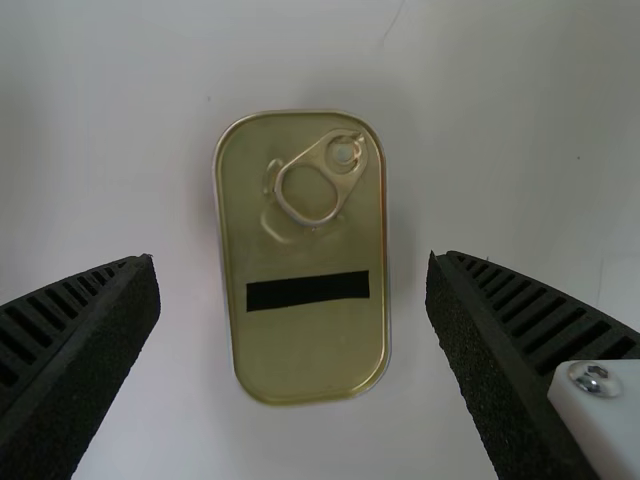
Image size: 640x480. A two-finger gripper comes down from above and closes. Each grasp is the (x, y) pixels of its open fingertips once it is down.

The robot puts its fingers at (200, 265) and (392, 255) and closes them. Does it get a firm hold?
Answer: Yes

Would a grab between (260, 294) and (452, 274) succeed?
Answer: No

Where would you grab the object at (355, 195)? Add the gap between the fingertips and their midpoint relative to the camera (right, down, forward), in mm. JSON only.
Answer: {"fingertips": [[199, 256], [392, 241]], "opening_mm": 78, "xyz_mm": [-9, 4, 160]}

